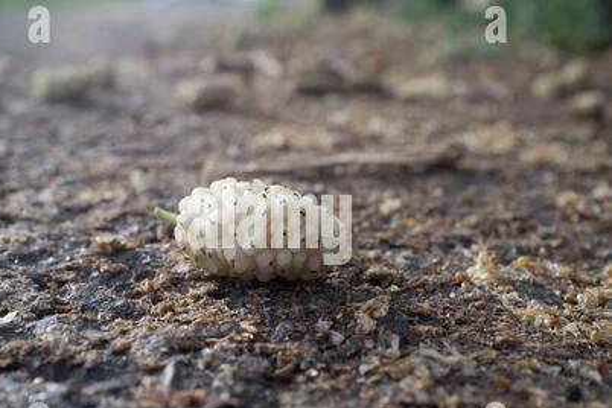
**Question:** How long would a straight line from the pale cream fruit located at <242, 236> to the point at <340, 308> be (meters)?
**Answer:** 0.017 meters

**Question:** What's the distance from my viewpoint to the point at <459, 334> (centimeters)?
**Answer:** 14.1 centimeters

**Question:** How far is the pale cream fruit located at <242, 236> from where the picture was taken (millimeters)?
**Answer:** 139 millimeters

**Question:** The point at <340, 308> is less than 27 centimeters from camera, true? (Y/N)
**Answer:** Y

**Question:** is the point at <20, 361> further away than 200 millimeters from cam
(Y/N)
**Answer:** N

